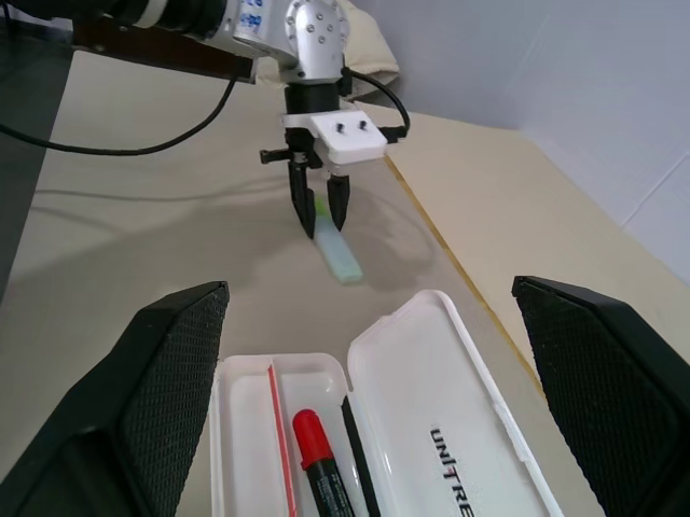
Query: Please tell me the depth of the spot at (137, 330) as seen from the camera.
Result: 2.8 inches.
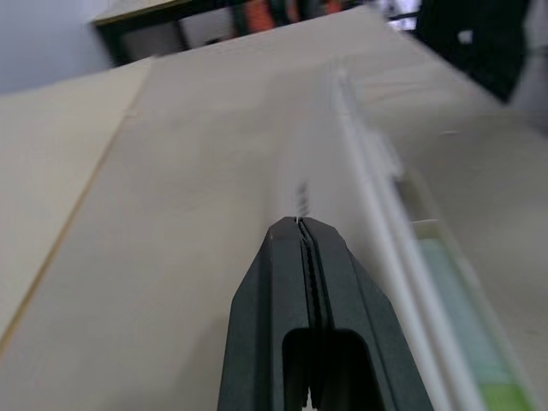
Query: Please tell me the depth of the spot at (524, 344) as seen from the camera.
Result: 5.4 inches.
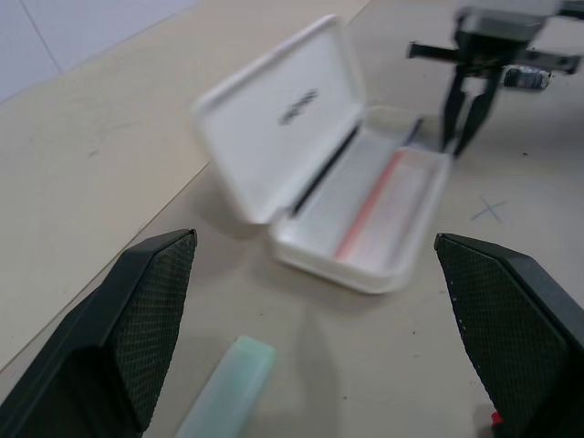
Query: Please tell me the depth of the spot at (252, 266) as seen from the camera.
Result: 9.1 inches.
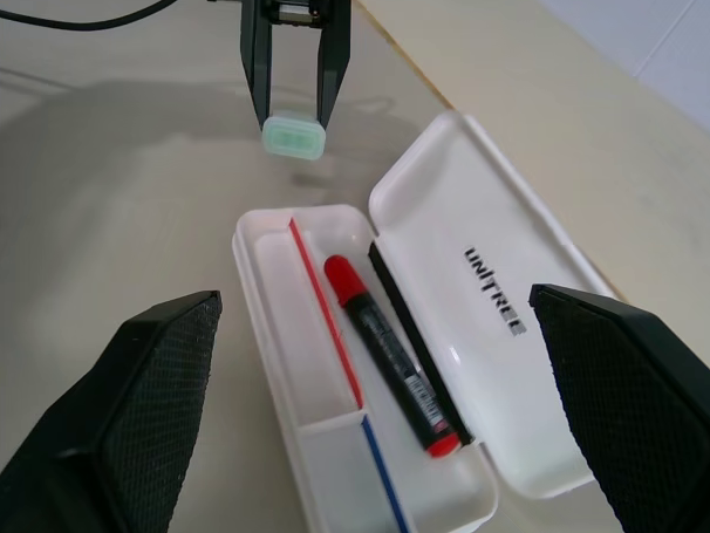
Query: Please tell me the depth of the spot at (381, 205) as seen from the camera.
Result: 12.0 inches.
